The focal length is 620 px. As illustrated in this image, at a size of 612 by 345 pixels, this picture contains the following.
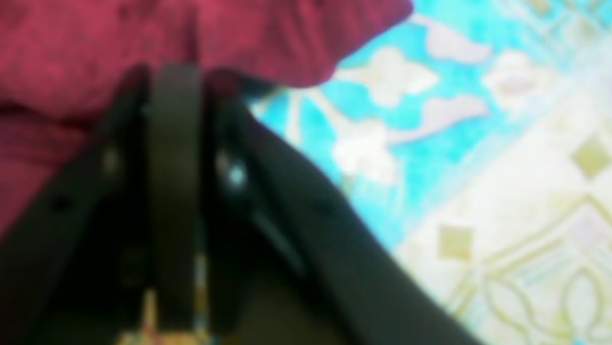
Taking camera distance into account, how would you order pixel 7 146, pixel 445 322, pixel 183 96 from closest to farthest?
pixel 445 322 → pixel 183 96 → pixel 7 146

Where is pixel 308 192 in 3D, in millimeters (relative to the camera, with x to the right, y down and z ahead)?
(0, 3, 87)

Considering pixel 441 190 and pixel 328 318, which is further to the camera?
pixel 441 190

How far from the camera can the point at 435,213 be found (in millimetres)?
147

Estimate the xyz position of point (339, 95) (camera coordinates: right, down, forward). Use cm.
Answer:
(0.7, -1.8, 14.7)

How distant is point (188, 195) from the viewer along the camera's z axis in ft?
0.319

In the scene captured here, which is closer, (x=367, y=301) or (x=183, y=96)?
(x=367, y=301)

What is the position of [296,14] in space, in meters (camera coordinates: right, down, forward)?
(-0.003, -0.037, 0.146)

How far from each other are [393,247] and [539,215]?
0.104 feet

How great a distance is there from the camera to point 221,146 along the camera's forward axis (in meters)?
0.098

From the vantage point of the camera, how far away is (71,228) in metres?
0.075

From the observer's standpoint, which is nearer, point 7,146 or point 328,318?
point 328,318

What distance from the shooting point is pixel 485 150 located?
0.148 m

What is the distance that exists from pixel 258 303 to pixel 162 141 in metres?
0.029

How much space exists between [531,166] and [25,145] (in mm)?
113

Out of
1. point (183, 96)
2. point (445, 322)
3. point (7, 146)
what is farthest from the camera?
point (7, 146)

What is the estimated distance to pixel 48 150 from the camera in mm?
134

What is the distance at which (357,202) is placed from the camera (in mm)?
147

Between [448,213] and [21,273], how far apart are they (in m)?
0.102

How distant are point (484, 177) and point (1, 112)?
0.362 feet

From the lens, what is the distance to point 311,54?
0.479ft

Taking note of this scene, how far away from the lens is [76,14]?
0.441 feet
